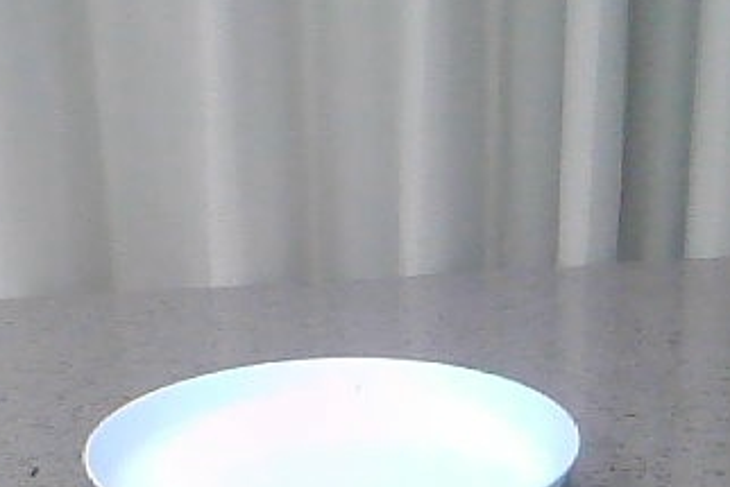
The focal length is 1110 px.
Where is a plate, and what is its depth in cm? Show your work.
Pixel: (402, 465)
Endpoints: (87, 468), (570, 468)
Apparent span = 570 − 87 = 483 px
Actual span ≈ 17.5 cm
Depth = focal length × actual span / apparent span = 1110 × 17.5 / 483 = 40.2 cm
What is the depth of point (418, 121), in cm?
73.0
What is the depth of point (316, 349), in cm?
60.5
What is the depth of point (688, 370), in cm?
53.4
